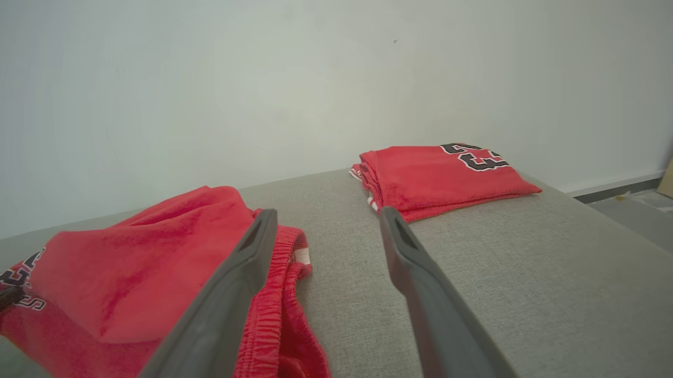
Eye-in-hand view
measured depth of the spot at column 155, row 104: 53.4 centimeters
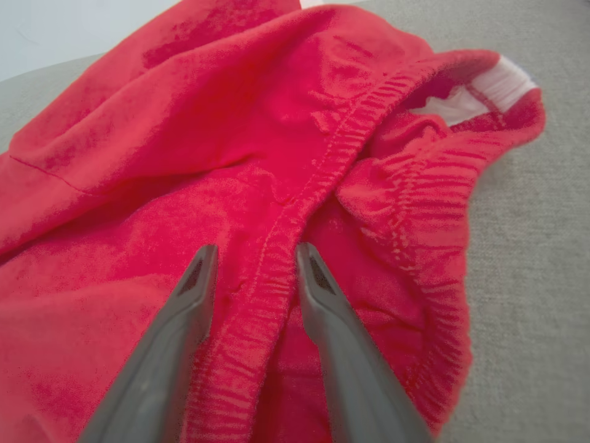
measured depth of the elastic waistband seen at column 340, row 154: 11.7 centimeters
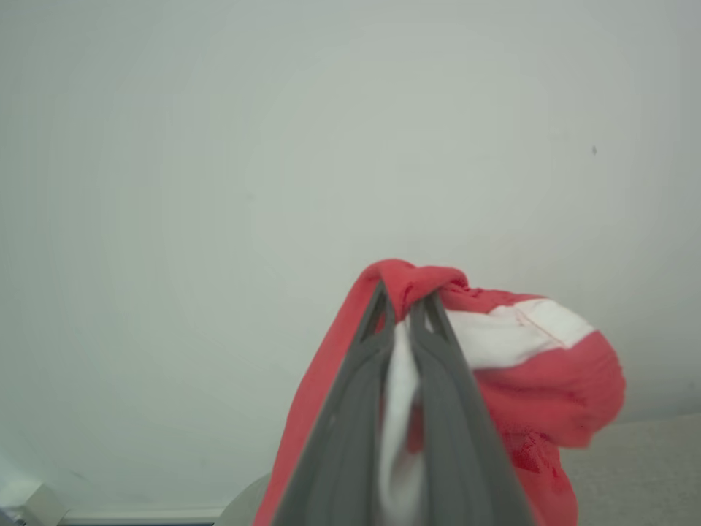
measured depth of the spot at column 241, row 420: 52.3 centimeters
